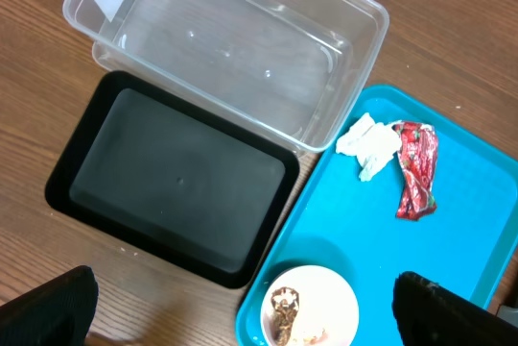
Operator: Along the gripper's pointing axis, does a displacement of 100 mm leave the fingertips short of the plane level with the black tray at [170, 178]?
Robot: yes
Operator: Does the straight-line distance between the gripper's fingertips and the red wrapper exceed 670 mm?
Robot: no
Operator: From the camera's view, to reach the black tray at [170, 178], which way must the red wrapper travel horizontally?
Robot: left
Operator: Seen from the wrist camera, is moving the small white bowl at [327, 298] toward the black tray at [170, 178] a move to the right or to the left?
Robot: left
